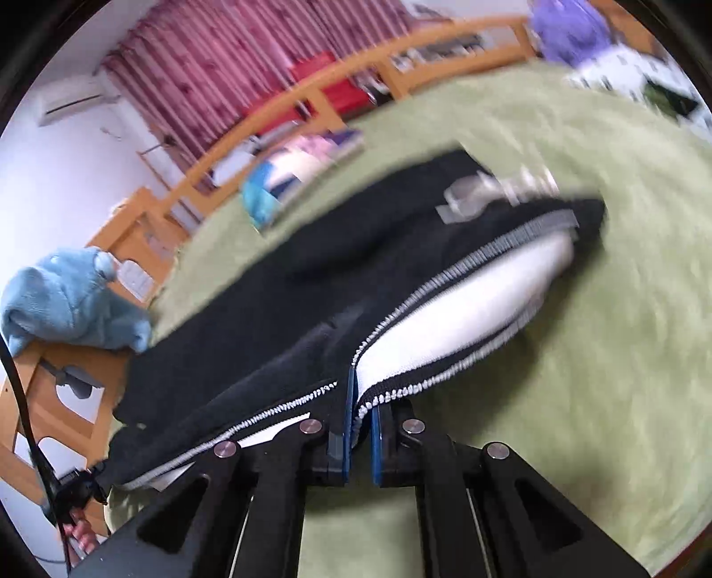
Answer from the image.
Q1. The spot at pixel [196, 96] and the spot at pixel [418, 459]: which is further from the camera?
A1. The spot at pixel [196, 96], I'd say.

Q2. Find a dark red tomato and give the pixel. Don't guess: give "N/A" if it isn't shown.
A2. N/A

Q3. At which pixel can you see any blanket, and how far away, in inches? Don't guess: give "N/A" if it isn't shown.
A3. [578, 355], 5.8 inches

